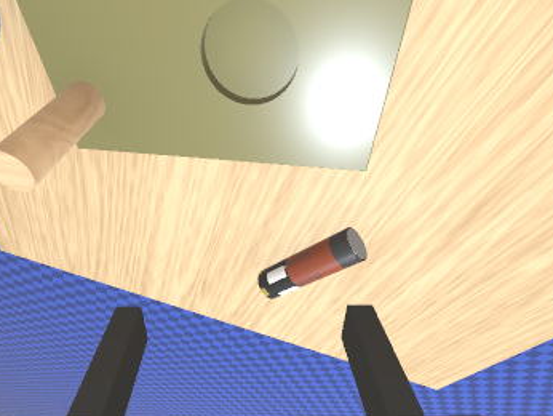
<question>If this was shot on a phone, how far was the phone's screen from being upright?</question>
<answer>49 degrees</answer>
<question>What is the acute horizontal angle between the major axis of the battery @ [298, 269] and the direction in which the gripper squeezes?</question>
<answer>46 degrees</answer>
